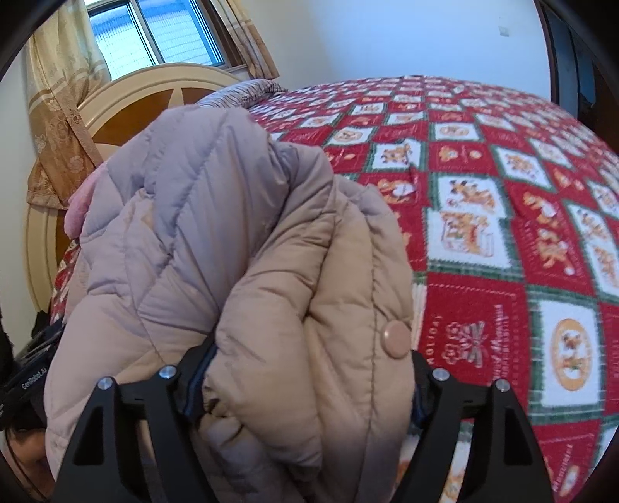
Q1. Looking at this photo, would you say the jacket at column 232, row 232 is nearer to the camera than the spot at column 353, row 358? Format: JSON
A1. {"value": false}

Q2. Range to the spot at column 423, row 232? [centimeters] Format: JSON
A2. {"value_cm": 18.1}

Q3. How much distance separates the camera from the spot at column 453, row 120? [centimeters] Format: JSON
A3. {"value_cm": 31.7}

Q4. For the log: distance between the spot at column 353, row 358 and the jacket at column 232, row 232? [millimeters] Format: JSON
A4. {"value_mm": 71}

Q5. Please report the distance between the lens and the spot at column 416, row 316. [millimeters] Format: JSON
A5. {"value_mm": 137}

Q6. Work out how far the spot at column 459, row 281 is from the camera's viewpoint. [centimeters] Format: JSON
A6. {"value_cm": 14.1}

